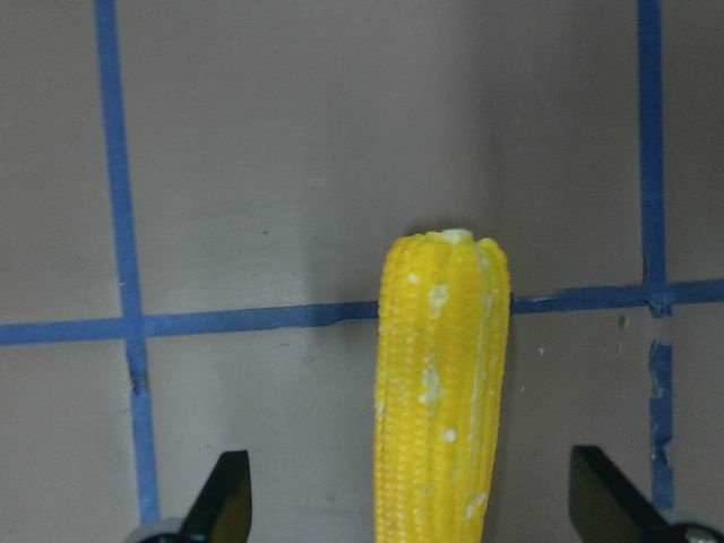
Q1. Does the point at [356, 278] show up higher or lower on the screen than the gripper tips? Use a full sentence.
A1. In the image, the point at [356, 278] appears higher than the gripper tips.

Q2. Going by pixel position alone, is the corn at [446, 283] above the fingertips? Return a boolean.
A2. True.

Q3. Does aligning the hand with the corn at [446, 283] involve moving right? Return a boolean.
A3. True

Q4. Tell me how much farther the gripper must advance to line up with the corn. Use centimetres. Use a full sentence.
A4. The along-axis distance from the fingertips to the corn works out to 3.5 cm.

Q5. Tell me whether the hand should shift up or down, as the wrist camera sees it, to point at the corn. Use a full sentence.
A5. Seen from the hand camera, aiming at the corn calls for a shift up.

